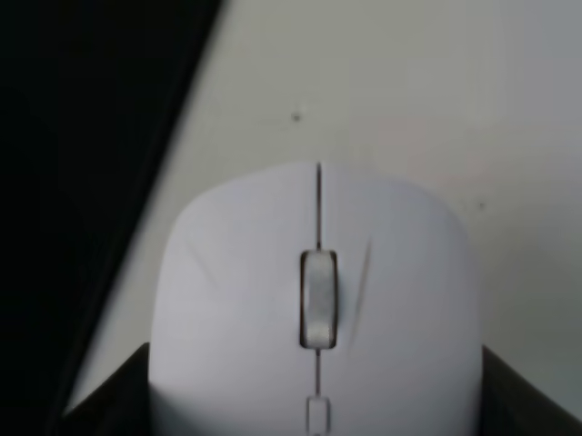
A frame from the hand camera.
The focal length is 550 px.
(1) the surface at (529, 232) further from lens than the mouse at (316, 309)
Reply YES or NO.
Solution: YES
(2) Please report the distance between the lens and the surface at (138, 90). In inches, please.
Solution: The depth is 6.2 inches.
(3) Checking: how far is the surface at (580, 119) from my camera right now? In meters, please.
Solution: The camera is 0.165 meters from the surface at (580, 119).
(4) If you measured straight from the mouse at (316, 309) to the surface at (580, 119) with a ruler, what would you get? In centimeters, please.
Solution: I'd say 12.2 centimeters.
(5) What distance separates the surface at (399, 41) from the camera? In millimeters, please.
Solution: I'd estimate 157 millimeters.
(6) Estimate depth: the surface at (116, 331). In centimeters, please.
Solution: 18.5 centimeters, roughly.
